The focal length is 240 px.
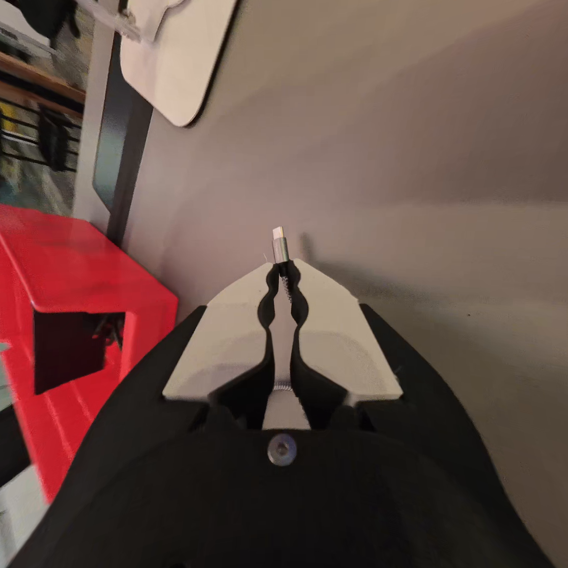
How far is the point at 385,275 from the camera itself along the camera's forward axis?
126 mm

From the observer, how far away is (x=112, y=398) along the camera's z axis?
0.062 metres

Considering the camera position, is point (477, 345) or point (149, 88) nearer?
point (477, 345)

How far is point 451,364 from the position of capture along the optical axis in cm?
11.3

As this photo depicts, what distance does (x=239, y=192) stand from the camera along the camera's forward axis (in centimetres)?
18.1

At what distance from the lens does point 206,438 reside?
5.1 centimetres

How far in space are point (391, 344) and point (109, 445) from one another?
0.260 ft

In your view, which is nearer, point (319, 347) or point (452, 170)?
point (319, 347)

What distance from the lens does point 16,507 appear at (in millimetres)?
3014

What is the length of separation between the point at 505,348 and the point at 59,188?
3965mm

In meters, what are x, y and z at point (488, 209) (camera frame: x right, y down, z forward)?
(0.086, -0.031, 0.101)

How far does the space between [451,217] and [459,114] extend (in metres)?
0.044

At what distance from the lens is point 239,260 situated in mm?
188

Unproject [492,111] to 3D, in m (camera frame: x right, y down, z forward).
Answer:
(0.085, -0.070, 0.097)

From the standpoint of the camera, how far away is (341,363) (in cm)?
7.1

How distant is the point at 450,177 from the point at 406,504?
0.120 metres

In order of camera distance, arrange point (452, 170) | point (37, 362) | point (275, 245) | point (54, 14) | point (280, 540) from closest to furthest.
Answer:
1. point (280, 540)
2. point (452, 170)
3. point (275, 245)
4. point (37, 362)
5. point (54, 14)

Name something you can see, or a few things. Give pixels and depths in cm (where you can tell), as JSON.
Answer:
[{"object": "usb-c cable", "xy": [285, 278]}, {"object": "grey table", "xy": [399, 153], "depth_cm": 11.8}, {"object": "pale rounded plate", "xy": [172, 58], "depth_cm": 20.6}]
